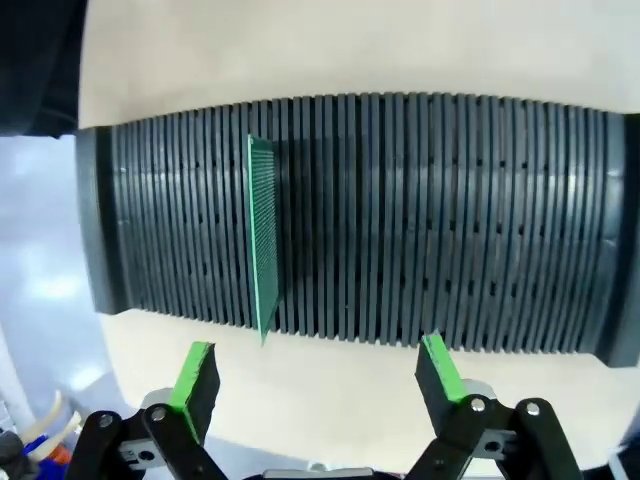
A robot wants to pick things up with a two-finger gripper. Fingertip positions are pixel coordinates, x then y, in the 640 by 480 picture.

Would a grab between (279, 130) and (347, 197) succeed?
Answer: No

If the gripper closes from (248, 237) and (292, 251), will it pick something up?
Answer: Yes

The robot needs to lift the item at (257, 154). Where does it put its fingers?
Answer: [[248, 241], [291, 244]]

